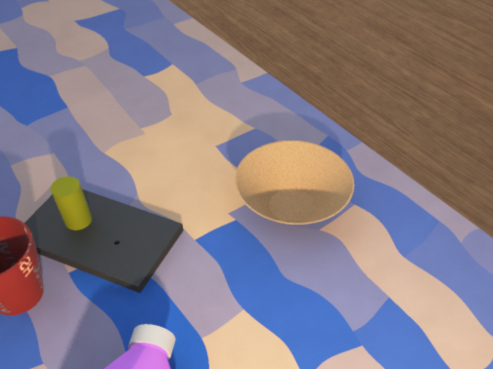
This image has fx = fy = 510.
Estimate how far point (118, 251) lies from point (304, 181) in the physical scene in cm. 18.6 centimeters
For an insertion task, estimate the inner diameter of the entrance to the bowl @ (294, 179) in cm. 10.5 centimeters
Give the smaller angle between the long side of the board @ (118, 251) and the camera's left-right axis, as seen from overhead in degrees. 24°
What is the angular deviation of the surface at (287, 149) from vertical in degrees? 41°
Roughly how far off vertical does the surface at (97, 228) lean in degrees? 90°
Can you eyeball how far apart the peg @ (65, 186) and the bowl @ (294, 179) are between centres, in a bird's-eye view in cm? 19.5 centimeters
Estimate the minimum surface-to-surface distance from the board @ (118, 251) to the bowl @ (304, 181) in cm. 5.8 centimeters
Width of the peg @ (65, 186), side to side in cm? 2.4 centimeters
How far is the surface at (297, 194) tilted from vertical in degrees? 89°
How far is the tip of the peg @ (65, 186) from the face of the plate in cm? 4.3 centimeters
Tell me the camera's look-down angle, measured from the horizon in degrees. 45°
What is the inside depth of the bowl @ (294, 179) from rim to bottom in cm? 3.4 centimeters
